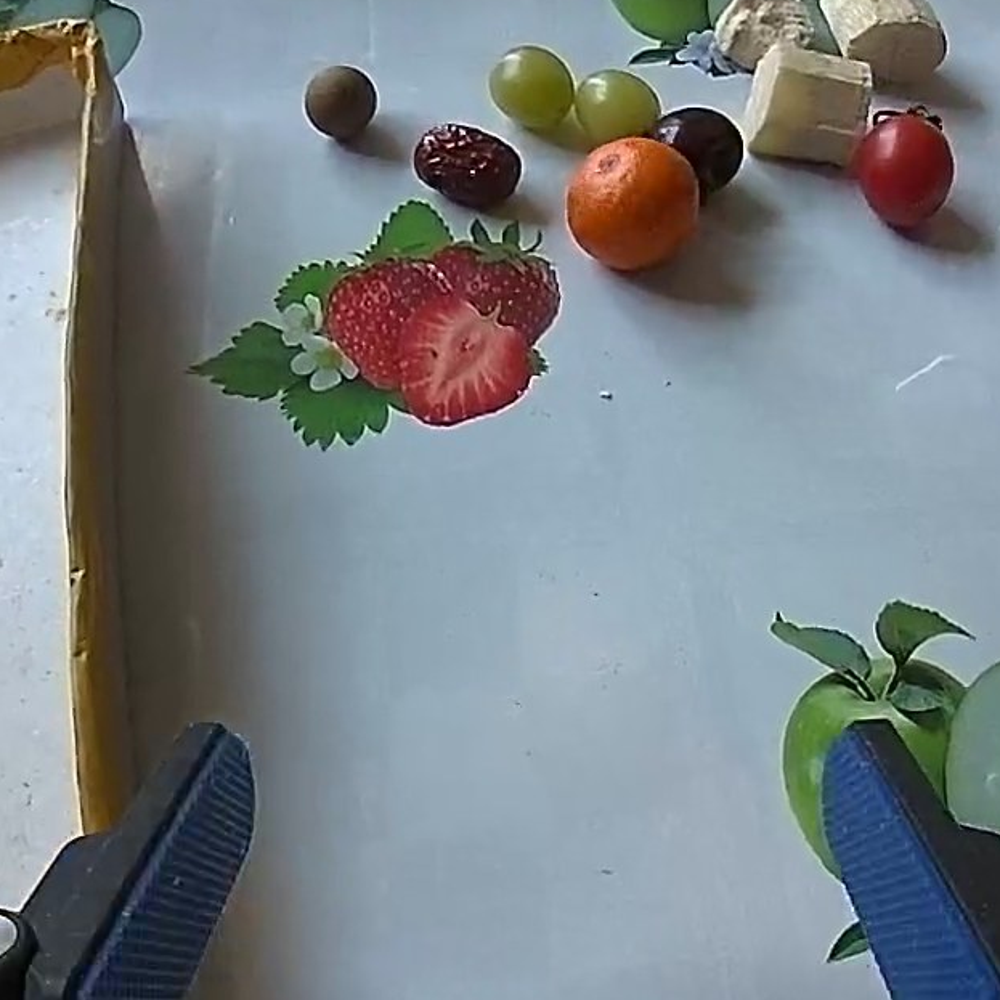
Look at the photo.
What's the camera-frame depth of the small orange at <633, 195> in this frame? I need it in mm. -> 242 millimetres, roughly.
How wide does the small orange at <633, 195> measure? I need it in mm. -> Approximately 34 millimetres.
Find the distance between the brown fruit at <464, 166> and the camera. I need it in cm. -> 26.0 centimetres or so.
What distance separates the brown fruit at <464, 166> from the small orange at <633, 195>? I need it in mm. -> Approximately 49 millimetres.
